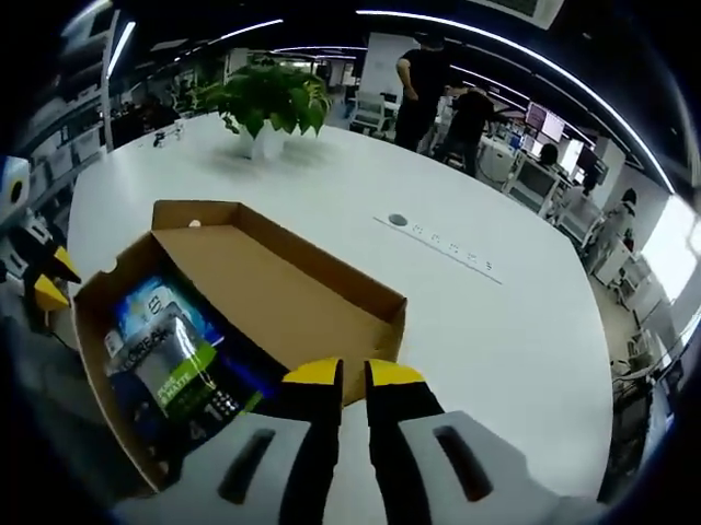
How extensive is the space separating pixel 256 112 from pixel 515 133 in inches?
229.78

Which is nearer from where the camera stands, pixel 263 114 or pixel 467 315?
pixel 467 315

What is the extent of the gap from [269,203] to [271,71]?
0.348 metres

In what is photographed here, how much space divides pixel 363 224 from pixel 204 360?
1.162 ft

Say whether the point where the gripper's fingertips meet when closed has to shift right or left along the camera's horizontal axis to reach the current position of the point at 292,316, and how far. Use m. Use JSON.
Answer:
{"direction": "left", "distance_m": 0.067}

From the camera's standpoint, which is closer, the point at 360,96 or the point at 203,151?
the point at 203,151

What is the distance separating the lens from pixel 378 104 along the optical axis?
2.691m

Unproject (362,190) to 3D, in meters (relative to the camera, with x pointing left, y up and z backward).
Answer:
(-0.026, 0.164, -0.540)

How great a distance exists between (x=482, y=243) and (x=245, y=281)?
0.483 metres

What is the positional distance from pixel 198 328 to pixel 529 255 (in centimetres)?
69.7

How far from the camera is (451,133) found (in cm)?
221.4

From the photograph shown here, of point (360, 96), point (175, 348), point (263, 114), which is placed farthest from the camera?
point (360, 96)

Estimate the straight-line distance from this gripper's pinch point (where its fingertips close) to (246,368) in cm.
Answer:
11.5

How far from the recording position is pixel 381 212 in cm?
47.9

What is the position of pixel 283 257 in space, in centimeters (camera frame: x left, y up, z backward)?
(9.6, 0.1, -31.7)

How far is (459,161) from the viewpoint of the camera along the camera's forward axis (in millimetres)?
2514

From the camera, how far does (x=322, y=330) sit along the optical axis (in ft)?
0.686

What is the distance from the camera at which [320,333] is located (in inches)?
8.03

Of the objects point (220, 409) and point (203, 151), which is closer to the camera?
point (220, 409)

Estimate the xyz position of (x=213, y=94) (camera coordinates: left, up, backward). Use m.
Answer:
(0.375, 0.446, -0.422)

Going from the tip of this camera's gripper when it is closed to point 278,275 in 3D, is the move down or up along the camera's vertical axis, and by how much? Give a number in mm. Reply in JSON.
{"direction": "up", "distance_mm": 35}

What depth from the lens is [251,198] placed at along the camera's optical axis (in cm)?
44.8

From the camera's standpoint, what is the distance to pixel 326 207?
46.1cm

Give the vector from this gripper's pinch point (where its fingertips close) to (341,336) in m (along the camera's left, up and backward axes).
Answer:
(0.021, -0.020, -0.086)

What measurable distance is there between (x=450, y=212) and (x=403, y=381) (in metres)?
0.544

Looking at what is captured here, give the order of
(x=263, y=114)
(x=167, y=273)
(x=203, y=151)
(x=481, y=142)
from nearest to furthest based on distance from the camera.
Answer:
(x=167, y=273) < (x=263, y=114) < (x=203, y=151) < (x=481, y=142)

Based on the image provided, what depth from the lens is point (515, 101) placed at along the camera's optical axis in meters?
3.708
